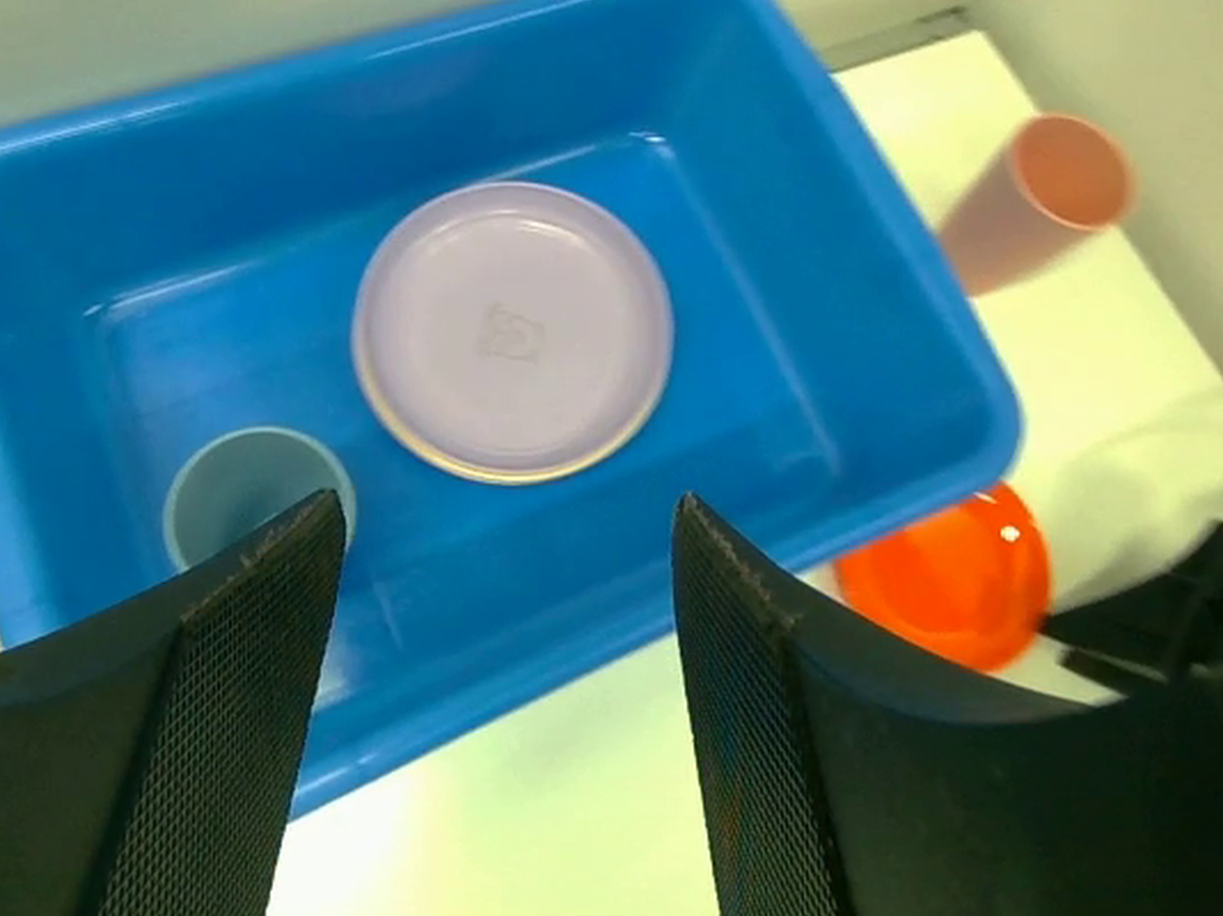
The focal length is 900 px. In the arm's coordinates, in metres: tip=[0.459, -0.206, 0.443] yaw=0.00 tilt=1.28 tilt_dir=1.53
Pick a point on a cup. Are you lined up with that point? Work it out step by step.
Cup: at (255, 472)
Where the gripper would land if lowered straight down: (430, 694)
Offset right in the image: about -0.100 m
Offset up in the image: about 0.106 m
Image right, in the arm's axes = (cos(yaw), sin(yaw)) = (cos(0.00), sin(0.00)) = (1.000, 0.000)
Image up, in the arm's axes = (-sin(yaw), cos(yaw)) = (0.000, 1.000)
Move = offset right * image right + offset up * image up = -0.100 * (1.000, 0.000) + 0.106 * (0.000, 1.000) = (-0.100, 0.106) m
Target = tip + move = (0.459, -0.206) + (-0.100, 0.106) = (0.359, -0.100) m
Distance to move = sqrt((-0.100)^2 + 0.106^2) = 0.146 m
Lined up (within 0.02 m)? 0.146 >= 0.02, so no
